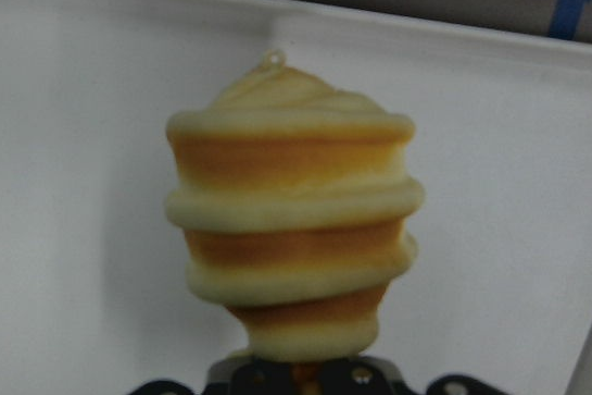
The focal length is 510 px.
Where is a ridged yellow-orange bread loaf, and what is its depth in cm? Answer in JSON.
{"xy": [291, 202], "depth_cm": 10.6}
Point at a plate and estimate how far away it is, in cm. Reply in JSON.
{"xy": [50, 74], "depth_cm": 18.0}
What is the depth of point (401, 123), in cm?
13.9
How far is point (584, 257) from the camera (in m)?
0.20
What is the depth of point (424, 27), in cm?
17.0
